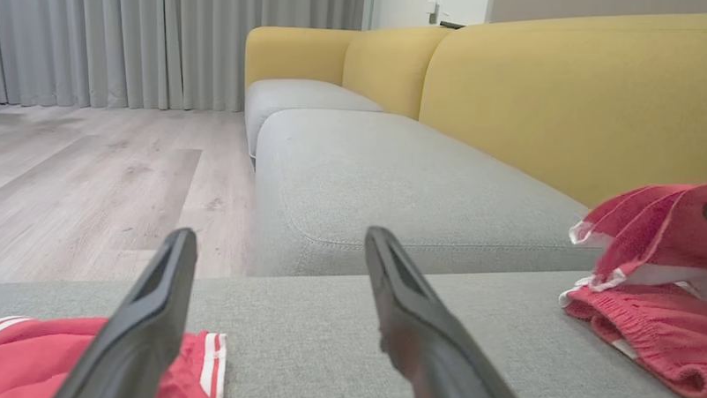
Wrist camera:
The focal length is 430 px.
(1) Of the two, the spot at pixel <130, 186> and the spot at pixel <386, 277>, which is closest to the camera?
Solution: The spot at pixel <386, 277>
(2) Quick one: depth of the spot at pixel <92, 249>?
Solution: 110.0 cm
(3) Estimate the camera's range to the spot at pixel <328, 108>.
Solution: 163.5 cm
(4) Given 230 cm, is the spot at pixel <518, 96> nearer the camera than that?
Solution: Yes
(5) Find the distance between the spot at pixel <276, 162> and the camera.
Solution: 93.7 cm
